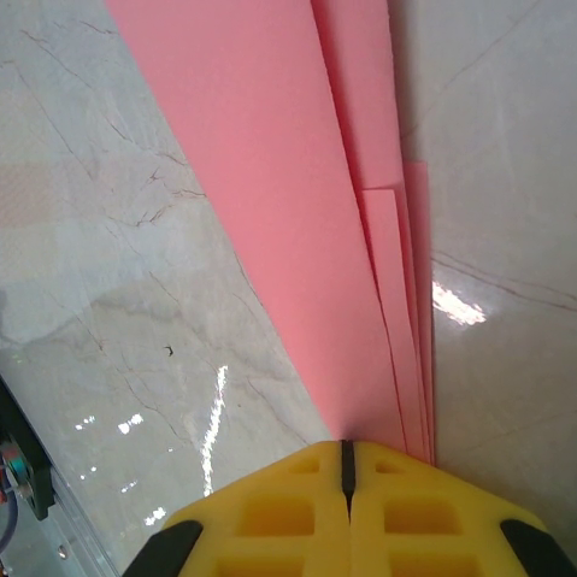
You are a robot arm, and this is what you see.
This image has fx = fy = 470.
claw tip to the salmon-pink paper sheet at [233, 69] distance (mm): 77
